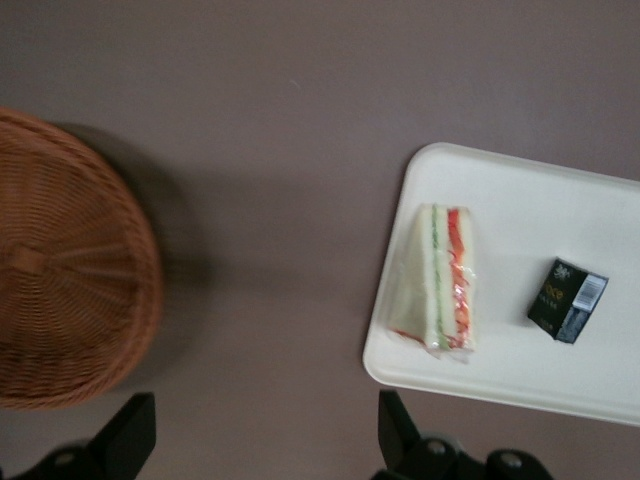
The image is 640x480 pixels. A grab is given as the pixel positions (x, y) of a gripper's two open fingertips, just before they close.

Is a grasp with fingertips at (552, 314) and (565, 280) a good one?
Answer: No

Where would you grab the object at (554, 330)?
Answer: [[547, 337], [581, 257]]

